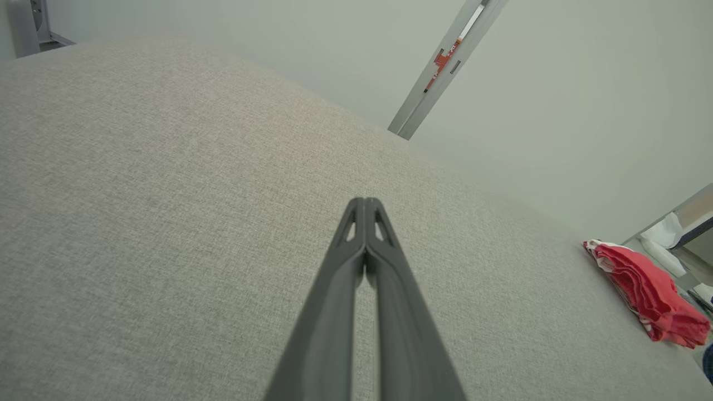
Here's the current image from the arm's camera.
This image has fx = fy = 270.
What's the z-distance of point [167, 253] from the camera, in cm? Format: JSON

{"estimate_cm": 17.4}

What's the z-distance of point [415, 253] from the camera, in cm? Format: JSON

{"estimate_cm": 27.3}

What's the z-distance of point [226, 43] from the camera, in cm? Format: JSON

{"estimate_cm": 70.5}

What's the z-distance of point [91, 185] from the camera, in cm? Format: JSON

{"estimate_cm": 17.9}

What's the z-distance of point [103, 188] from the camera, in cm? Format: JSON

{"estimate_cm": 18.1}

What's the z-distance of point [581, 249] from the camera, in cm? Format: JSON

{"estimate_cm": 50.8}

